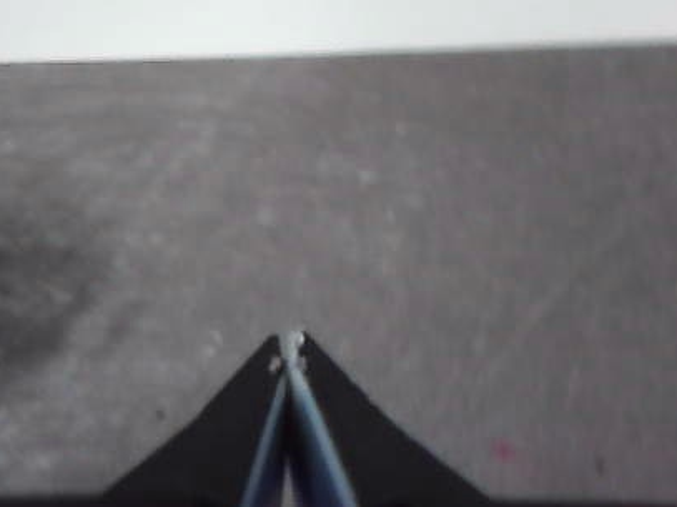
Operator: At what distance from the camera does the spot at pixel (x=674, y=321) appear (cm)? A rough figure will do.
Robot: Roughly 39 cm
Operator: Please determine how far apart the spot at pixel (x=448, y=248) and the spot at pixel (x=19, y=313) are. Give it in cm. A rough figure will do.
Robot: Roughly 26 cm
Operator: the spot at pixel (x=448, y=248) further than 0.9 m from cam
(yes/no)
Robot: No
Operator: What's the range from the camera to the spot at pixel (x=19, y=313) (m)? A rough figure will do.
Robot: Roughly 0.44 m
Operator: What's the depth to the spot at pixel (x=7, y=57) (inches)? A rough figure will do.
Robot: Roughly 34 in
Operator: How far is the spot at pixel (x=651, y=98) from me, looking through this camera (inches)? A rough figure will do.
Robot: Roughly 24 in
